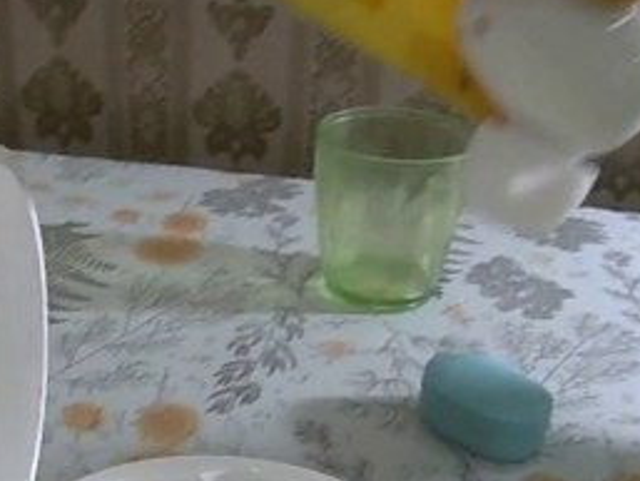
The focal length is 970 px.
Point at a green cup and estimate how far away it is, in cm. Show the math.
Position in the image: (392, 208)
Edges: (393, 108), (393, 307)
Size in pixels = 307 - 108 = 199 px
Physical size ≈ 10.8 cm
Distance = focal length · physical size / size in pixels = 970 · 10.8 / 199 = 52.6 cm
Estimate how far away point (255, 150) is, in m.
0.744
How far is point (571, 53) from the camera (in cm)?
8.6
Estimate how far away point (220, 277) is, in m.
0.558
